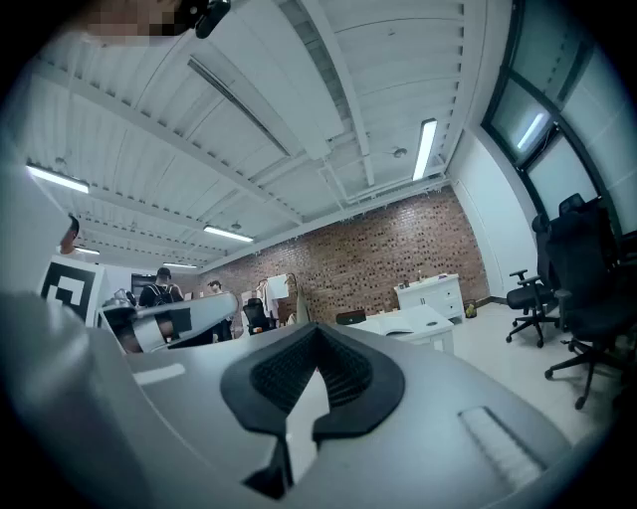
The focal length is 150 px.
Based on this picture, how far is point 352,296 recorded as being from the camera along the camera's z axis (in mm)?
2796

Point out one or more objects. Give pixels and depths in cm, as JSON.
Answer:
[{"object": "table", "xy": [418, 323], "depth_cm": 71.9}]

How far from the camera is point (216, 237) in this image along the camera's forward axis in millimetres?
3521

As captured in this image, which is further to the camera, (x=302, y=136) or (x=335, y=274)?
(x=335, y=274)

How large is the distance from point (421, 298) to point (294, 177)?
2.735 meters

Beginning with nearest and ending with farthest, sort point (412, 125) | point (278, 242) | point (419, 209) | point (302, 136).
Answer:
point (302, 136) → point (412, 125) → point (419, 209) → point (278, 242)

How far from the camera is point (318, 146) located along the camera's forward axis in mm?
1454

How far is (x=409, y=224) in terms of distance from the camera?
258.3 cm

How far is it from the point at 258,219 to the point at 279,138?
2.197 metres

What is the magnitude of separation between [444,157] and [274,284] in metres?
4.159

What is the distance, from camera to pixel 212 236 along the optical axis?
11.207 feet

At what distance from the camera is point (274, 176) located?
2.151 metres

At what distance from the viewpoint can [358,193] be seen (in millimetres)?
2577

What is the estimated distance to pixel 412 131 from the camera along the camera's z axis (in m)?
1.621

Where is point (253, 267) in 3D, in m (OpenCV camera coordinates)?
(-1.808, 0.508, 3.942)

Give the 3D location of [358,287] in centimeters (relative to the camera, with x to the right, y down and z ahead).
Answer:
(76.7, 73.4, 277.9)

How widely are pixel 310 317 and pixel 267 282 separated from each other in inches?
46.05
